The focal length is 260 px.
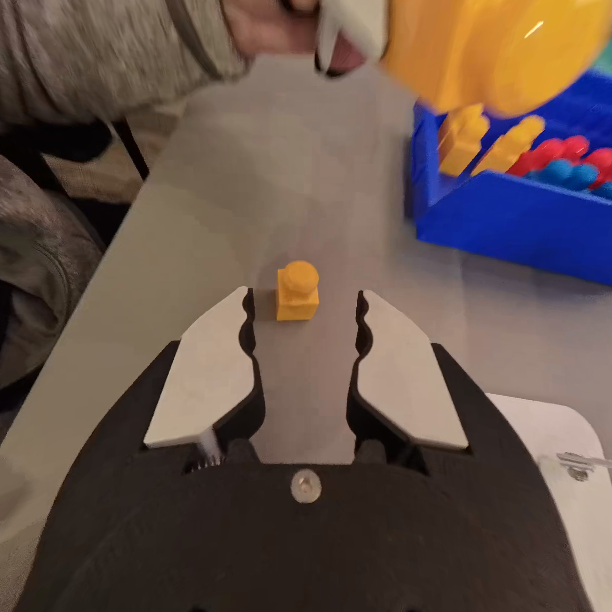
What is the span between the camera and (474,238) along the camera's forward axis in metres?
0.27

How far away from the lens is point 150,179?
0.874ft

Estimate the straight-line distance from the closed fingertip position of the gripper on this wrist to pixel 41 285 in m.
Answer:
0.25

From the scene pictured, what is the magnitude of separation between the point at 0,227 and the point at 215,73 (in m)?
0.22

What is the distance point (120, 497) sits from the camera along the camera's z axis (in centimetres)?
5.2

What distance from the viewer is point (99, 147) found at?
315mm

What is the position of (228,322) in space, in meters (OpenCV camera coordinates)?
(-0.030, 0.006, 0.101)

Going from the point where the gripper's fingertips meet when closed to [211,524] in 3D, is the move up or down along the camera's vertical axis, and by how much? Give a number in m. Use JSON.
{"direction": "down", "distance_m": 0.046}

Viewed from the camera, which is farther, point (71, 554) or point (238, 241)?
point (238, 241)

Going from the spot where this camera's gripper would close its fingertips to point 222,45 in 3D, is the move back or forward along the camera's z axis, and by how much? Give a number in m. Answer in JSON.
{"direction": "forward", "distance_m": 0.059}

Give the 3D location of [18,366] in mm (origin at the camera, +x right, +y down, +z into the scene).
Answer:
(-256, 54, 228)

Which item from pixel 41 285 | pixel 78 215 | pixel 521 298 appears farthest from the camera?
pixel 78 215

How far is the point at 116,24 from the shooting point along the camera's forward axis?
0.21m

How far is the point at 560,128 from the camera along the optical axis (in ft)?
1.09

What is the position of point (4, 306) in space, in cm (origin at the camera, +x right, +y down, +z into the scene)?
(-26.3, 0.1, 22.4)

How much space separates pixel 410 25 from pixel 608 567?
0.36m

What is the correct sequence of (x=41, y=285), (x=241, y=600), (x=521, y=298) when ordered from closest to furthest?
1. (x=241, y=600)
2. (x=41, y=285)
3. (x=521, y=298)

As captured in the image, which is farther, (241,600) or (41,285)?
(41,285)

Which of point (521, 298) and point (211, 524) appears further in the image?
point (521, 298)

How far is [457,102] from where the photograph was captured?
0.08 m

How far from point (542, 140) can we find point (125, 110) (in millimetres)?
515

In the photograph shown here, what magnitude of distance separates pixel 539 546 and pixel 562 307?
34.1 centimetres

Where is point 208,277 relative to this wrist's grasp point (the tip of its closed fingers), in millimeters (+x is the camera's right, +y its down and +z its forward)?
(-89, -19, 91)

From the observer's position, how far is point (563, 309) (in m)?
0.28

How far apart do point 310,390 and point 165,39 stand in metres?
0.31

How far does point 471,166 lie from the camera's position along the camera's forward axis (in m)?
0.35

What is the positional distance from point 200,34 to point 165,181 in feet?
0.41
